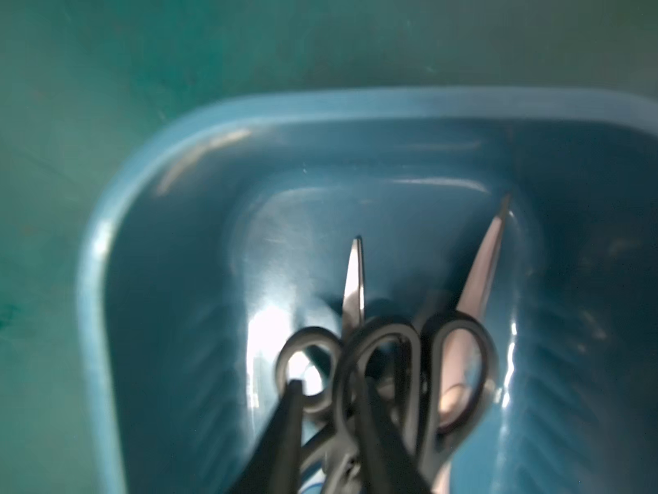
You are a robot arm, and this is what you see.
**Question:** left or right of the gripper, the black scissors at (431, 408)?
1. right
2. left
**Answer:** 1

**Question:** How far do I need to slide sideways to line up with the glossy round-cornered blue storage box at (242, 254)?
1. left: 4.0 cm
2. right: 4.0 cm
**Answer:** 1

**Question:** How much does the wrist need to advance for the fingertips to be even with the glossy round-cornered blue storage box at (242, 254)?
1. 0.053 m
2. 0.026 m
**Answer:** 1

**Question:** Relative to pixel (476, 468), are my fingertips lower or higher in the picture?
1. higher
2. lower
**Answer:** 1

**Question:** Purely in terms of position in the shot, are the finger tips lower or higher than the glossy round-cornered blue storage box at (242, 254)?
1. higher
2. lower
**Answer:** 2

